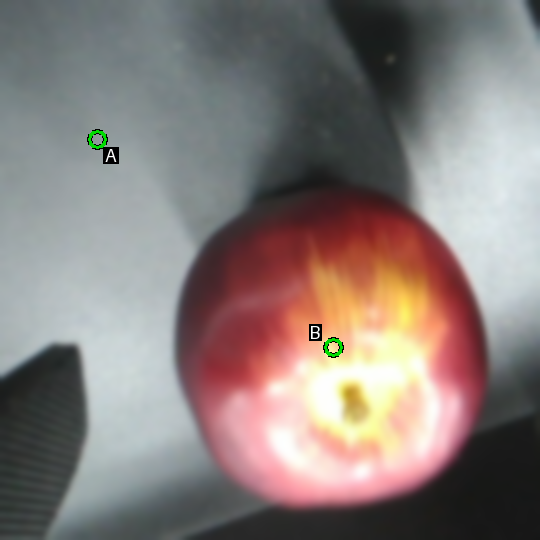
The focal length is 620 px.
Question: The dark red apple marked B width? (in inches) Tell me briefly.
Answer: Roughly 2.6 inches.

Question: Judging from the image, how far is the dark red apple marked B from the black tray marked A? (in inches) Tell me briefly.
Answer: About 3.9 inches apart.

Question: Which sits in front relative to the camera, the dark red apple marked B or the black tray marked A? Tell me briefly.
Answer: It looks like the dark red apple is nearer.

